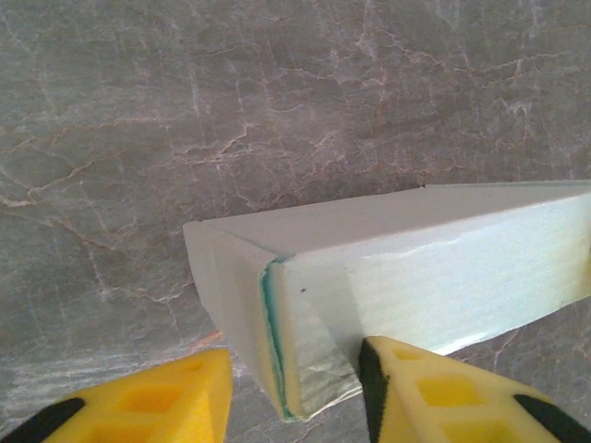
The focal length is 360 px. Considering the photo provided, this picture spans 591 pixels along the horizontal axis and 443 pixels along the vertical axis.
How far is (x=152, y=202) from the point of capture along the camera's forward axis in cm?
16.3

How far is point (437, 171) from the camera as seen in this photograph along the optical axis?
0.773ft

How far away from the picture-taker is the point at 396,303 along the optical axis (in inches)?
3.85

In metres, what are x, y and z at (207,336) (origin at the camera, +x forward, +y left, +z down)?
(0.182, 0.042, 0.057)

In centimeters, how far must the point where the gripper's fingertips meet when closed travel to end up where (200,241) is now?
6.5

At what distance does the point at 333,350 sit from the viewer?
0.091m

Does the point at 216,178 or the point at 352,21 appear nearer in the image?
the point at 216,178

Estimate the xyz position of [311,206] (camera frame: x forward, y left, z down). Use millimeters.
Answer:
(186, -11, -8)

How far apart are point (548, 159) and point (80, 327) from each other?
337 millimetres

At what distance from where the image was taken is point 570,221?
0.127 m

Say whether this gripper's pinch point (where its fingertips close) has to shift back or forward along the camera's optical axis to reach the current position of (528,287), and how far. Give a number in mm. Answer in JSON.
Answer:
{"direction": "forward", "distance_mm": 30}

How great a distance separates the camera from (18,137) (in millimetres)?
139

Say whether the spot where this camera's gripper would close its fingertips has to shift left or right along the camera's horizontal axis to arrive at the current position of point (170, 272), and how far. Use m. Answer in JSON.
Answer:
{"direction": "left", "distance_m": 0.058}

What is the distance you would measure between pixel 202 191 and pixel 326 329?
0.106m

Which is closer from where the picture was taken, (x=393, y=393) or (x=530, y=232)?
(x=393, y=393)

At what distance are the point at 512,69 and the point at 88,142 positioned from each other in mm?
274

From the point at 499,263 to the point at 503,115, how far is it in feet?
0.622

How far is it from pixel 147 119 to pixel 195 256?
63mm

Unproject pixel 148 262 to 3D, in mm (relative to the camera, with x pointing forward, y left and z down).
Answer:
(165, 65, 18)

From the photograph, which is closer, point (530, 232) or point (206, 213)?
point (530, 232)

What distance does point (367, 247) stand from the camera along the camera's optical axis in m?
0.091

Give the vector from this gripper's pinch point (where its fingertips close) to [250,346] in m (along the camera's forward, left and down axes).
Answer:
(0.009, 0.013, 0.000)

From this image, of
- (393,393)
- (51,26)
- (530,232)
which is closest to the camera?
(393,393)

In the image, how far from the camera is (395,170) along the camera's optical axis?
0.723ft

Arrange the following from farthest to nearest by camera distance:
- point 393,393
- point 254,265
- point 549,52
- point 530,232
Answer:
point 549,52
point 530,232
point 254,265
point 393,393

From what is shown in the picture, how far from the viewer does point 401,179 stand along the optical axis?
22.3 cm

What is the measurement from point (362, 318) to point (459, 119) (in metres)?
0.196
